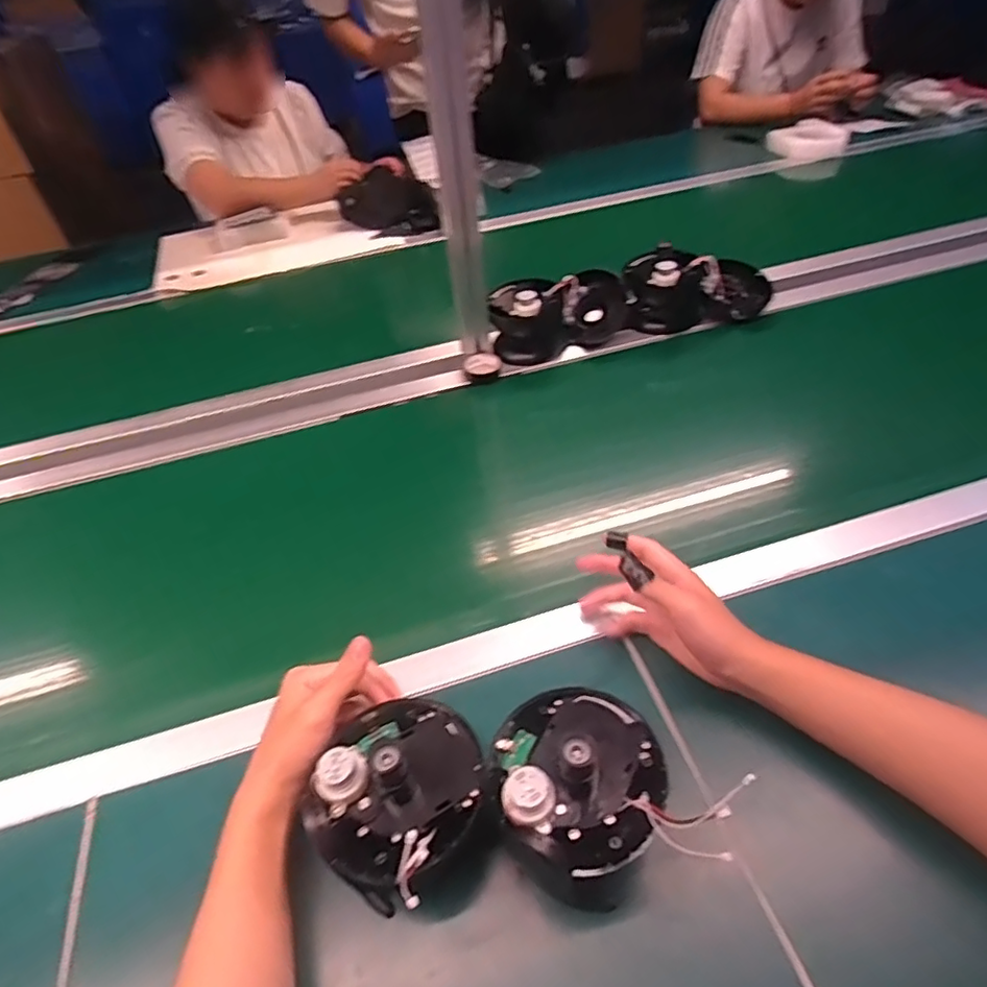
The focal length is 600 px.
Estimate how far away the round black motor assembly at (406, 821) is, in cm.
40.6
